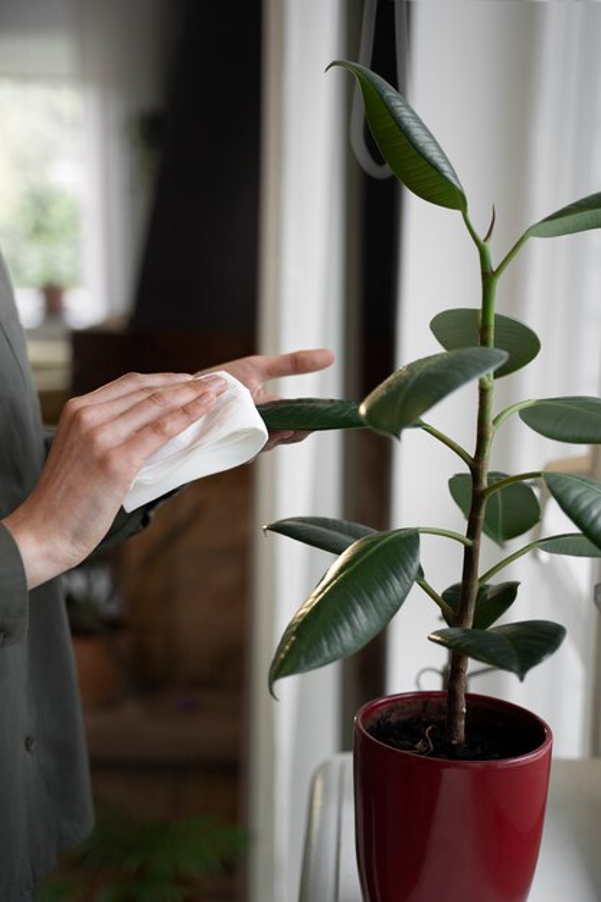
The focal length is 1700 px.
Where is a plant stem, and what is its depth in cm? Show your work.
Position in the image: (476, 499)
Edges: (459, 741), (467, 218)
Size in pixels = √((467 − 459)² + (741 − 218)²) = 523 px
True size ≈ 39.8 cm
Distance from the camera = focal length × true size ÷ size in pixels = 1700 × 39.8 ÷ 523 = 129.4 cm
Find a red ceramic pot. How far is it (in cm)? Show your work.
Position in the image: (450, 809)
Edges: (363, 894), (539, 719)
Size in pixels = √((539 − 363)² + (894 − 719)²) = 248 px
True size ≈ 18.1 cm
Distance from the camera = focal length × true size ÷ size in pixels = 1700 × 18.1 ÷ 248 = 124.1 cm
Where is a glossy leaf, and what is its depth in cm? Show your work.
Position in the image: (349, 603)
Edges: (270, 689), (417, 533)
Size in pixels = √((417 − 270)² + (689 − 533)²) = 214 px
True size ≈ 15.0 cm
Distance from the camera = focal length × true size ÷ size in pixels = 1700 × 15.0 ÷ 214 = 119.2 cm
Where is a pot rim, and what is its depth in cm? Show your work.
Position in the image: (448, 761)
Edges: (355, 716), (552, 741)
Size in pixels = √((552 − 355)² + (741 − 716)²) = 199 px
True size ≈ 14.6 cm
Distance from the camera = focal length × true size ÷ size in pixels = 1700 × 14.6 ÷ 199 = 124.7 cm
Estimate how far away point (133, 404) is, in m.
1.400
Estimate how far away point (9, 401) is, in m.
1.659
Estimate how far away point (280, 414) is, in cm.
133.0
